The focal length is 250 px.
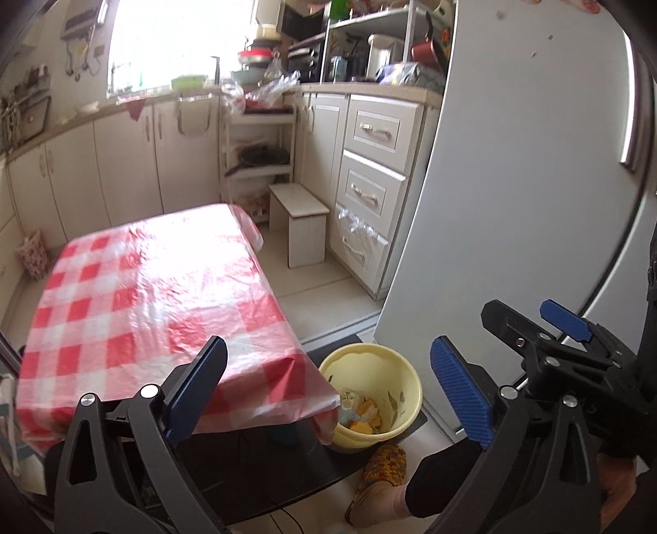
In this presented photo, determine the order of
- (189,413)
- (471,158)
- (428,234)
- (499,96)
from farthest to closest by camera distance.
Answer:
(428,234), (471,158), (499,96), (189,413)

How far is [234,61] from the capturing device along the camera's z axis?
1245 mm

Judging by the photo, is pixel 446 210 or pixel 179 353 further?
pixel 446 210

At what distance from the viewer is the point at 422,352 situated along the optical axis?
0.566 metres

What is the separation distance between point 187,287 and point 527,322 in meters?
0.426

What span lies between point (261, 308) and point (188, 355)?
0.407 ft

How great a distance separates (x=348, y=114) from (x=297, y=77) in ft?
1.756

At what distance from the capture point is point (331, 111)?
883 millimetres

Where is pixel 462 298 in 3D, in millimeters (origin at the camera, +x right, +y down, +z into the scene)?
(262, 62, 443)

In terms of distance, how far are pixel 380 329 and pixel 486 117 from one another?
0.594m

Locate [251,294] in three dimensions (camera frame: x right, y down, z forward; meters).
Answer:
(-0.116, 0.041, 0.369)

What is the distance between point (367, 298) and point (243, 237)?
0.648m

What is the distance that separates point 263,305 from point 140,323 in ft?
0.638

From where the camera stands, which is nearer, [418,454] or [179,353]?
[179,353]

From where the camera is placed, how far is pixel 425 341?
1.811 ft

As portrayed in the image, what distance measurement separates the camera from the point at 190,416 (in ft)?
0.237

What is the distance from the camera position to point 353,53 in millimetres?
1101

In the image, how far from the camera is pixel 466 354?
1.481 ft

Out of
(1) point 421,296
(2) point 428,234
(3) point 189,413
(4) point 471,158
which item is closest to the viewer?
(3) point 189,413

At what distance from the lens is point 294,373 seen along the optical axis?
0.277 metres

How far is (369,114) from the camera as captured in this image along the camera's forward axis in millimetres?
706

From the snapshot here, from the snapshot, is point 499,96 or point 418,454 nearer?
point 499,96

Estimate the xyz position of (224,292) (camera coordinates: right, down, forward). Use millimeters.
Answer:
(-160, 39, 368)
